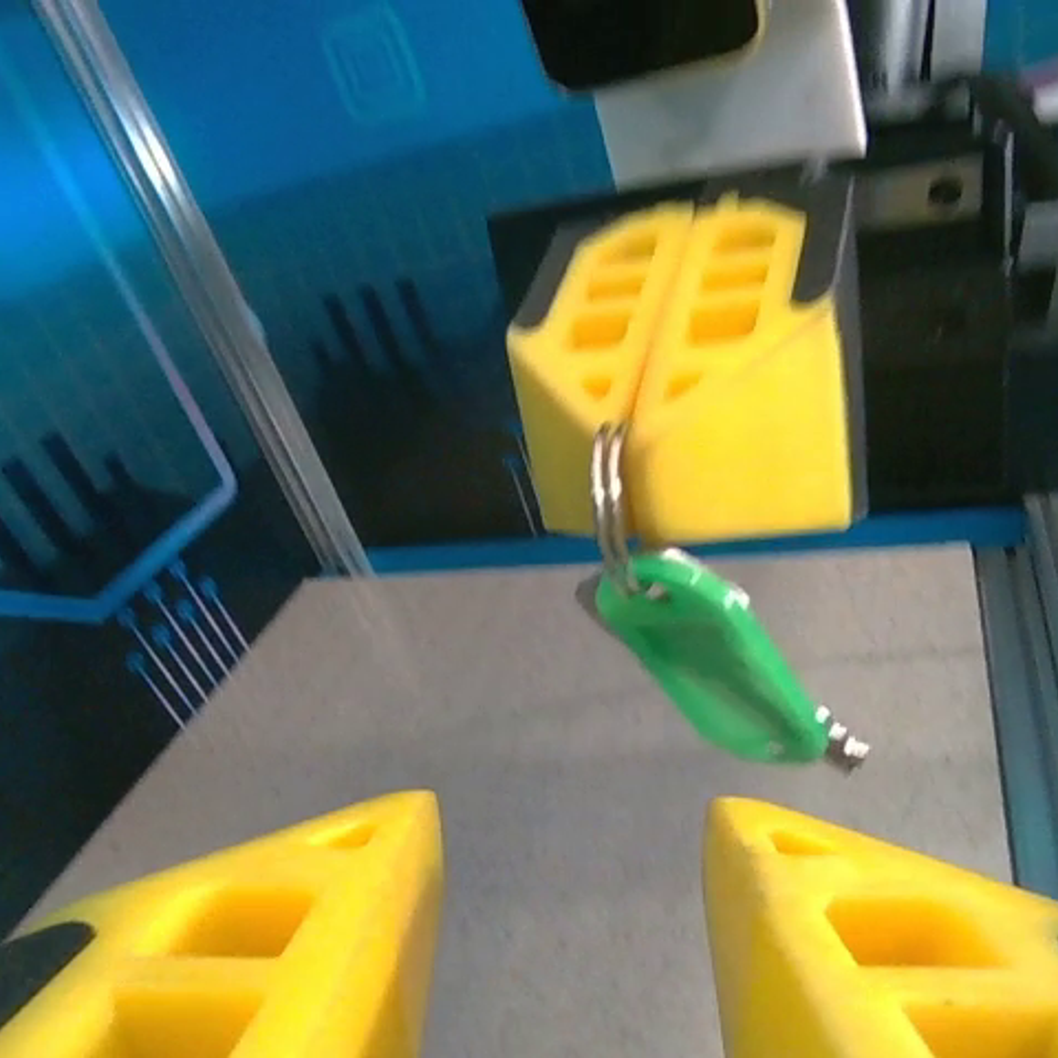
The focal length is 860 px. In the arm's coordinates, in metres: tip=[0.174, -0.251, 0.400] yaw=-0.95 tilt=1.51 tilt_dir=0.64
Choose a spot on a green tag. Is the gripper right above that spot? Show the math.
Green tag: pixel (693, 629)
Where the gripper would land: below the picture
Offset right in the picture: about 0.017 m
Offset up in the picture: about 0.041 m
Picture right, in the arm's axes = (cos(yaw), sin(yaw)) = (cos(-0.95), sin(-0.95)) = (0.582, -0.813)
Picture up, in the arm's axes = (-sin(yaw), cos(yaw)) = (0.813, 0.582)
Move = offset right * picture right + offset up * picture up = 0.017 * (0.582, -0.813) + 0.041 * (0.813, 0.582) = (0.043, 0.010) m
New position = tip + move = (0.174, -0.251) + (0.043, 0.010) = (0.217, -0.241) m
Length of the move = sqrt(0.043^2 + 0.010^2) = 0.044 m
Lined up (within 0.02 m)? 0.044 >= 0.02, so no
